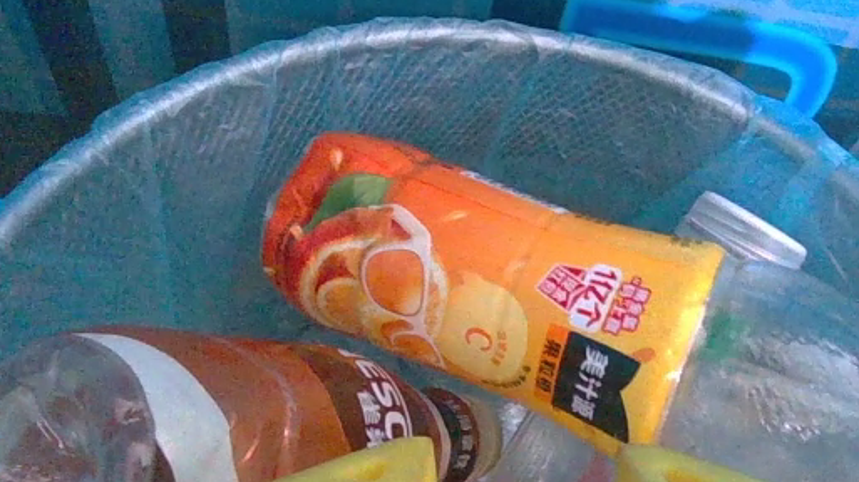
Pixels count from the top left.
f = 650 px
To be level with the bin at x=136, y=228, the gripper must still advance 8.2 cm.
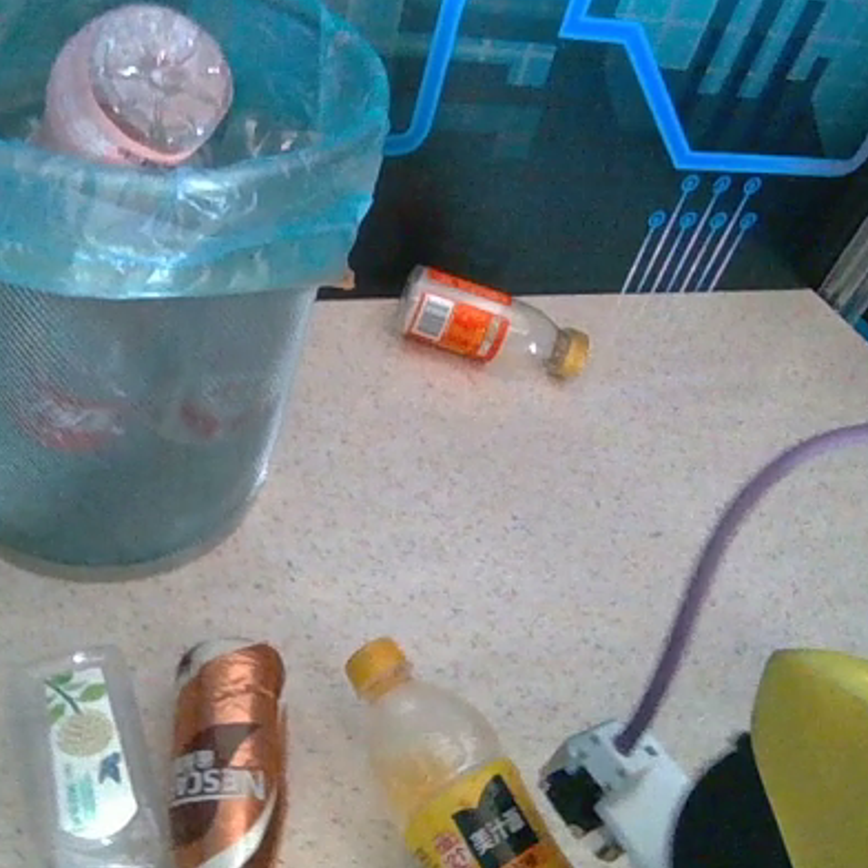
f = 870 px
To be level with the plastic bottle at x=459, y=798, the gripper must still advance 17.9 cm.
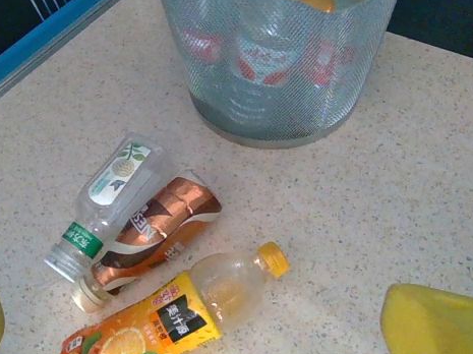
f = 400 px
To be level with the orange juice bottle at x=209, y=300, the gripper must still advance 17.0 cm.
